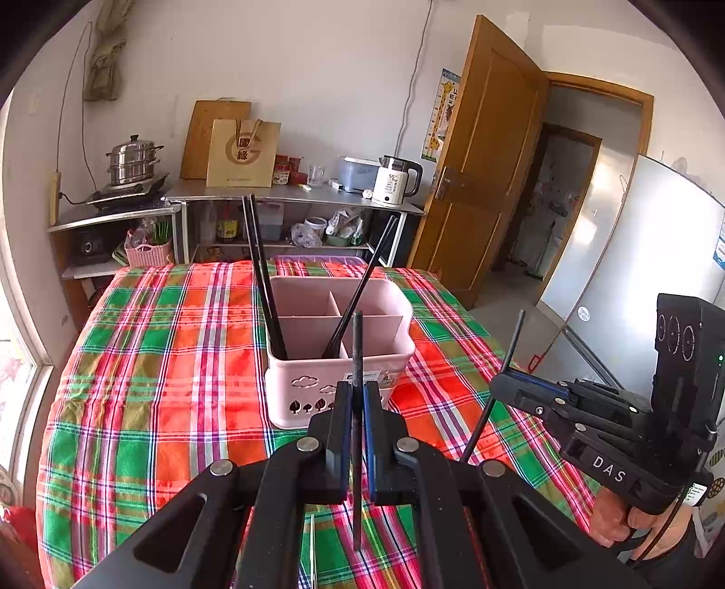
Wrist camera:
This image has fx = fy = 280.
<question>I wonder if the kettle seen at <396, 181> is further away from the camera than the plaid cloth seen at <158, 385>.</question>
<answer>yes</answer>
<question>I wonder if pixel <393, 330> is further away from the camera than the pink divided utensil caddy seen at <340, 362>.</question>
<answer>yes</answer>
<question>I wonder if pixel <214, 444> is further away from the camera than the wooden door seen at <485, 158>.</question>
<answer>no</answer>
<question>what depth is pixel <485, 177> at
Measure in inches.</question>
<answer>Approximately 53.0 in.</answer>
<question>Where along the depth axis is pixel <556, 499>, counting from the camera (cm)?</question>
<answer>The depth is 24.7 cm.</answer>
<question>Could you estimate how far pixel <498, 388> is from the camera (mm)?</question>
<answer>Looks like 158 mm.</answer>
